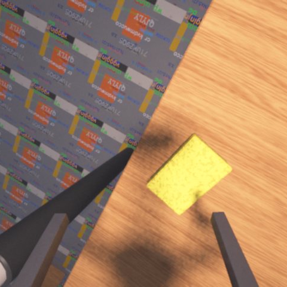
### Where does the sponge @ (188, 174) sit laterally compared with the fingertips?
Just about 5.2 centimetres right.

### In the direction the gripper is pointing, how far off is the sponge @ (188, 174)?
7.1 centimetres forward.

